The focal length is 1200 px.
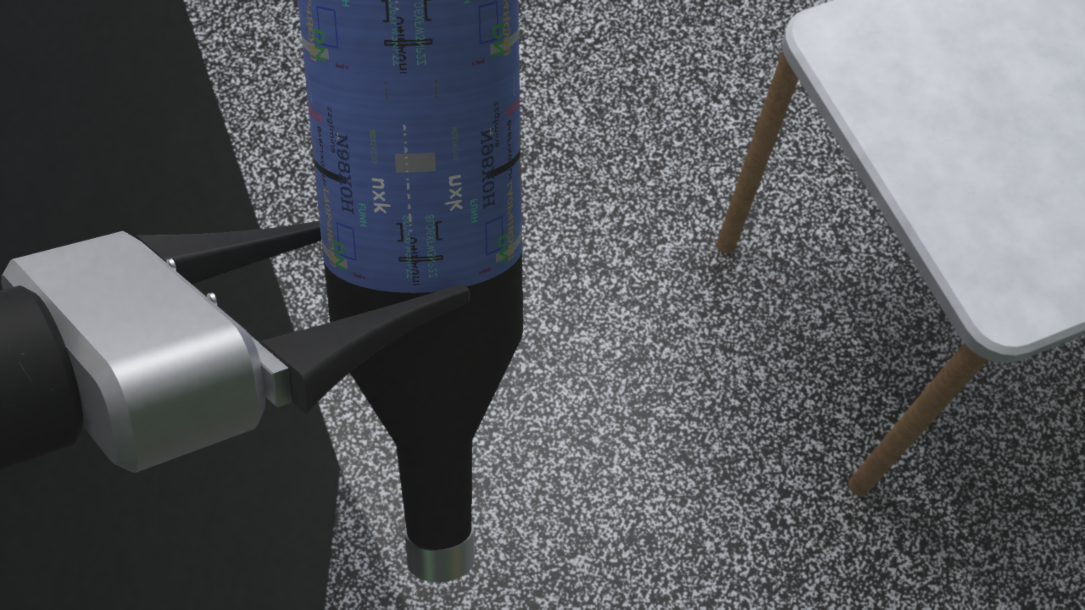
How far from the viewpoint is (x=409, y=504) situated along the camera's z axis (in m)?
0.504

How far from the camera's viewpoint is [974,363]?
1161 millimetres

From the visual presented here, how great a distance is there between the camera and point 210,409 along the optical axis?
1.186ft

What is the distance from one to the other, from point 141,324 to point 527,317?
1261 millimetres

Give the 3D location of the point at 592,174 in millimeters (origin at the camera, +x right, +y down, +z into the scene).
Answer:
(72, -189, 1733)

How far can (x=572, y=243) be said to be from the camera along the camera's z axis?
1.680 metres

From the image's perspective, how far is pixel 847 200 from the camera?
1.731 meters

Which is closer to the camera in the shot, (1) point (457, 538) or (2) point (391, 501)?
(1) point (457, 538)

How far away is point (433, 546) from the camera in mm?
509

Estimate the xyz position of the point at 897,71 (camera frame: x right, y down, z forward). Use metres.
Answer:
(0.372, -0.245, 1.259)

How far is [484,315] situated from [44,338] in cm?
15.2

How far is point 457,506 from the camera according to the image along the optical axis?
0.503 metres

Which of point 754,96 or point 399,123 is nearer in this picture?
point 399,123

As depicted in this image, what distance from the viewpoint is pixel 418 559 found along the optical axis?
515mm

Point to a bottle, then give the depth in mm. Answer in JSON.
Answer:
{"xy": [422, 228], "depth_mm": 417}

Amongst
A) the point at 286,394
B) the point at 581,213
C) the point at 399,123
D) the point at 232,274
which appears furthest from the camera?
the point at 581,213

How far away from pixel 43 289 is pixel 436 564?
0.205 metres

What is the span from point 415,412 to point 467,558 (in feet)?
0.301
